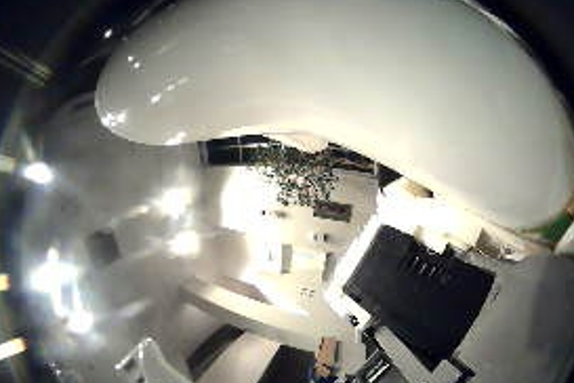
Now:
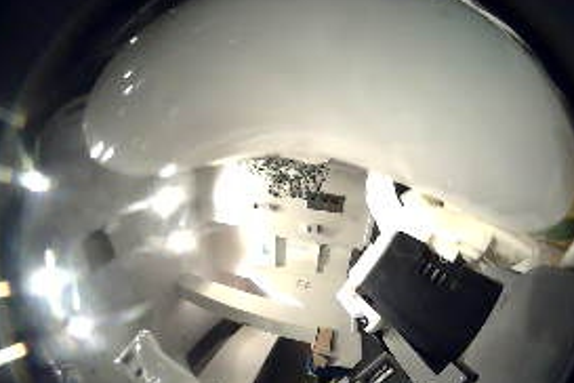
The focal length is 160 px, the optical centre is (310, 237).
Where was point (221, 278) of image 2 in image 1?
[225, 284]
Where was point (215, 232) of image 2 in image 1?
[221, 237]
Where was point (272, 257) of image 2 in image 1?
[277, 265]
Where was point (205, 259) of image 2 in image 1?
[209, 264]
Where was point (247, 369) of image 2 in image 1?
[247, 376]
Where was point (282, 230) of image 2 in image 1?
[289, 237]
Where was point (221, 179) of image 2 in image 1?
[229, 184]
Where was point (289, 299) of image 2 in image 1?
[292, 307]
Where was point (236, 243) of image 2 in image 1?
[242, 249]
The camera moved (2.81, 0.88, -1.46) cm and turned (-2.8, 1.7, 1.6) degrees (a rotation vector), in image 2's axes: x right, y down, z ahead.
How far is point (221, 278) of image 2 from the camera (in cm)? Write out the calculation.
Match in image 1: (225, 284)
Lens distortion: too large to triangulate
Depth ≈ 376.8 cm
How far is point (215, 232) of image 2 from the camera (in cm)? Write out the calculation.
Match in image 1: (221, 237)
Lens distortion: too large to triangulate
Depth ≈ 353.7 cm
